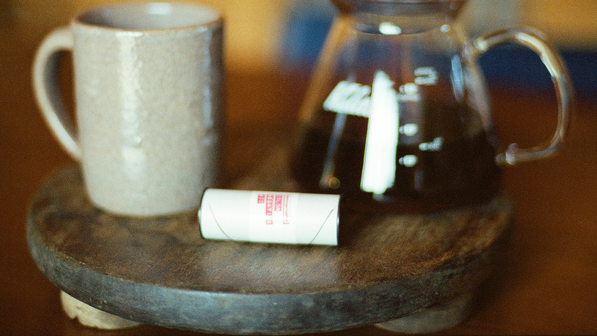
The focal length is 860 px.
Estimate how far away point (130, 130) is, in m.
0.407
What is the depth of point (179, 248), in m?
0.391
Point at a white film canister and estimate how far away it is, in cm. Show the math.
Location: (269, 216)
Edge pixels: (198, 213), (338, 220)
Size in pixels = √((338 − 198)² + (220 − 213)²) = 140 px
True size ≈ 6.4 cm
Depth = focal length × true size ÷ size in pixels = 860 × 6.4 ÷ 140 = 39.3 cm
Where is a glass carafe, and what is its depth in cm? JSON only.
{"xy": [407, 97], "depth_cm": 43.3}
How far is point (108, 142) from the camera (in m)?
0.412
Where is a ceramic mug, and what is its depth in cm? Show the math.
Location: (138, 102)
Edge pixels: (126, 4), (155, 215)
Size in pixels = √((155 − 126)² + (215 − 4)²) = 213 px
True size ≈ 10.2 cm
Depth = focal length × true size ÷ size in pixels = 860 × 10.2 ÷ 213 = 41.2 cm
